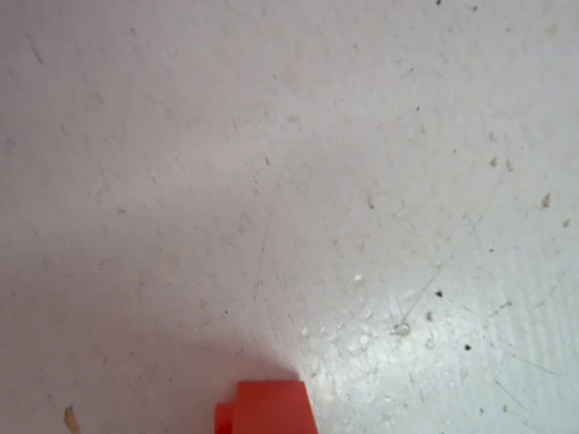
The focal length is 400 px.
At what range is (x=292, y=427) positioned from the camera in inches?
3.32

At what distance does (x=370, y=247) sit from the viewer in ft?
0.368

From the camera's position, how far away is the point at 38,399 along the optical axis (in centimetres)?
9.8

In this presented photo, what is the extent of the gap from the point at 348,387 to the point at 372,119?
71mm

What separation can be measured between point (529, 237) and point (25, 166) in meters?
0.139

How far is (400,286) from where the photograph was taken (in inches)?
4.50

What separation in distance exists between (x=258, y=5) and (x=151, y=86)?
0.033 meters

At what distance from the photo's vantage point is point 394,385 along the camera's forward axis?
0.116 m

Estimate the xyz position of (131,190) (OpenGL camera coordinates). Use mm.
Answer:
(-41, 6, -100)

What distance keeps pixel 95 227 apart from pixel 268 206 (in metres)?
0.045

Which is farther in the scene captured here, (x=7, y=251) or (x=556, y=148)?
(x=556, y=148)

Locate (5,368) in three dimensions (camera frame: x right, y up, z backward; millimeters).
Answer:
(-75, -37, -96)

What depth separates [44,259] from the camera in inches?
3.81

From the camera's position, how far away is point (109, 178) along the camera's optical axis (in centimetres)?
9.9

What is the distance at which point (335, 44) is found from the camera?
108 mm

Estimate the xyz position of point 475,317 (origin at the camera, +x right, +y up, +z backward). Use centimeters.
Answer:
(5.4, -2.8, -11.9)

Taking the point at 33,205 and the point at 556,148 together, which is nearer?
the point at 33,205

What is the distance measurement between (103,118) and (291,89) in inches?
1.90

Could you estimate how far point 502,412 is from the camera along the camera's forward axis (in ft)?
0.402

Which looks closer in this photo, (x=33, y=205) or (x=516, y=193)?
(x=33, y=205)

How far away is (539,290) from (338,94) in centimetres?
8.1
